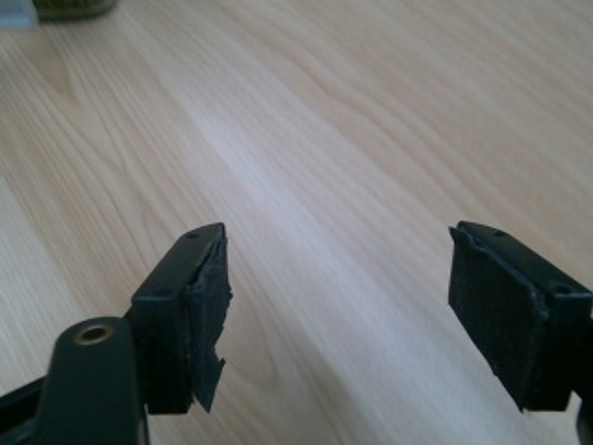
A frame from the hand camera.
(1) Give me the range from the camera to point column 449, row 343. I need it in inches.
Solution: approximately 6.2 inches
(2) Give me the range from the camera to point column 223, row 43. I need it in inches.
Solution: approximately 8.8 inches
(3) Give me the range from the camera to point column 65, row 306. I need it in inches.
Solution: approximately 5.6 inches
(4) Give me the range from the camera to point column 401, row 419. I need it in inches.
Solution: approximately 5.5 inches
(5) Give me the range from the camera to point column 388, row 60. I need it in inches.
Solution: approximately 9.5 inches
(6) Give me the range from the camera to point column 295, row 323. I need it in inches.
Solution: approximately 6.0 inches
